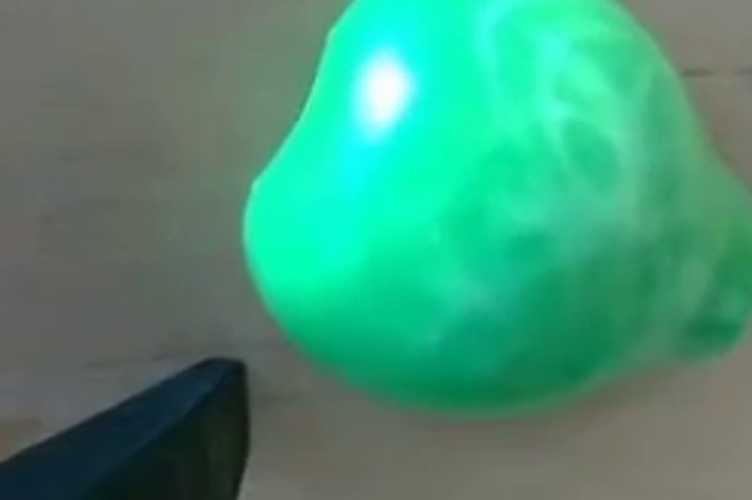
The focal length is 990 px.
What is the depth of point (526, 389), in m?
0.092
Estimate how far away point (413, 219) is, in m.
0.084
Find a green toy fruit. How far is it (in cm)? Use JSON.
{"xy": [486, 186], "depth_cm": 8.3}
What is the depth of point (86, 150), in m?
0.091
